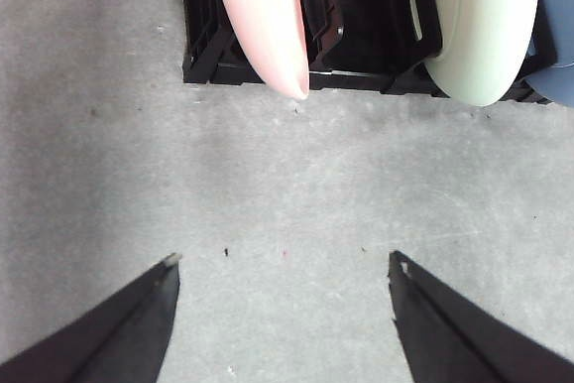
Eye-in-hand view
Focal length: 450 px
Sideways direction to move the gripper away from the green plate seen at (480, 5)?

Left

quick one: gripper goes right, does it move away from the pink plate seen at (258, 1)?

Yep

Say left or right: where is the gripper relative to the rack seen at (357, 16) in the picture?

Left

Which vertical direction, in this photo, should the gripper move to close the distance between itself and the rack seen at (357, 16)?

Up

